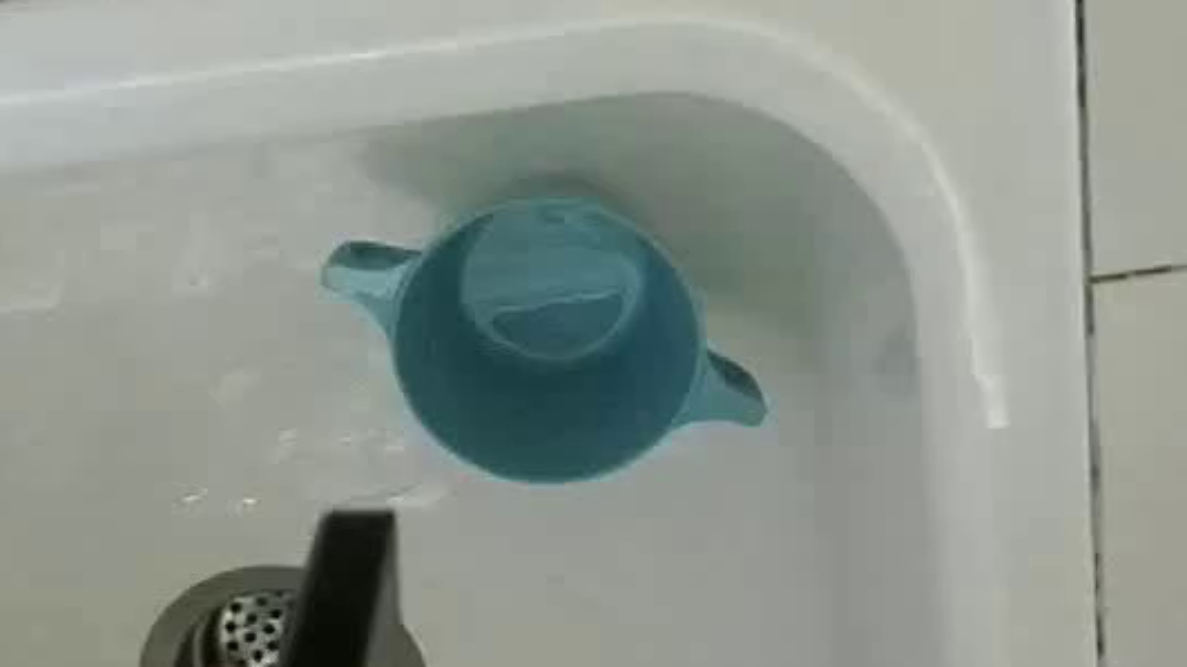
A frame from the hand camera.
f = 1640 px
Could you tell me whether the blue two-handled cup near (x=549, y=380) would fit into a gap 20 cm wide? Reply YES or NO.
YES
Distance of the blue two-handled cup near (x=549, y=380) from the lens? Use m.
0.549 m
